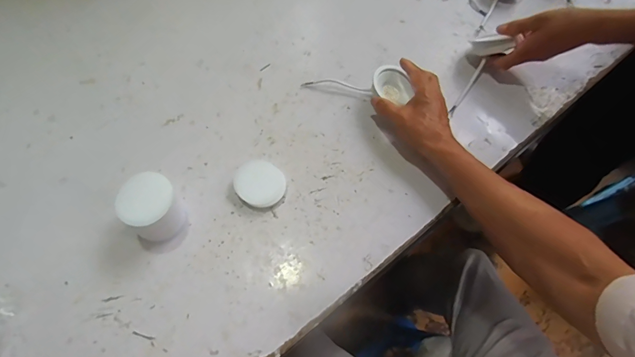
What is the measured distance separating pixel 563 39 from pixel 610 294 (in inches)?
13.89

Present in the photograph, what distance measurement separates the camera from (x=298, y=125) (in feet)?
1.725

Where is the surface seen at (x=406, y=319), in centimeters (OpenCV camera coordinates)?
(27.3, 42.8, 110.0)

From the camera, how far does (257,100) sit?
54.5 centimetres

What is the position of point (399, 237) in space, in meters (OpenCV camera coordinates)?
(0.104, 0.074, 0.452)

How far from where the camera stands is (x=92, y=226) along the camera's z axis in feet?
1.476

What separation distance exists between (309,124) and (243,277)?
0.765 feet

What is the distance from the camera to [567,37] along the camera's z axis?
0.482 metres

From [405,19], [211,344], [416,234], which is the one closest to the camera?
[211,344]

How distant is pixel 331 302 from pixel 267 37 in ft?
1.428

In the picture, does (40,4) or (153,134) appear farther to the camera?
(40,4)

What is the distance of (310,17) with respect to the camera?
61.6 centimetres

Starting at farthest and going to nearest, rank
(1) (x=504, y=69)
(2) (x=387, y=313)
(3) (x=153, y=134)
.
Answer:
(2) (x=387, y=313)
(1) (x=504, y=69)
(3) (x=153, y=134)

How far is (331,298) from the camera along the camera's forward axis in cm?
41.7

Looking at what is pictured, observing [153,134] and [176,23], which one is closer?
[153,134]

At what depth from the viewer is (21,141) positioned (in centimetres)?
50.4

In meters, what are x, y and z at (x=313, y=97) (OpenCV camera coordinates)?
(-0.005, -0.125, 0.549)

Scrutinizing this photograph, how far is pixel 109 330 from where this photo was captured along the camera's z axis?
1.319ft

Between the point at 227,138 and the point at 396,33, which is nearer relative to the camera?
the point at 227,138

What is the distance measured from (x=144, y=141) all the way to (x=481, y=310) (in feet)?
1.980

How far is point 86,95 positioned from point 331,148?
37.5 centimetres

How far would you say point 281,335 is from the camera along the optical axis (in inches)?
15.92

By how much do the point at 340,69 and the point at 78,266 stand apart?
17.71 inches
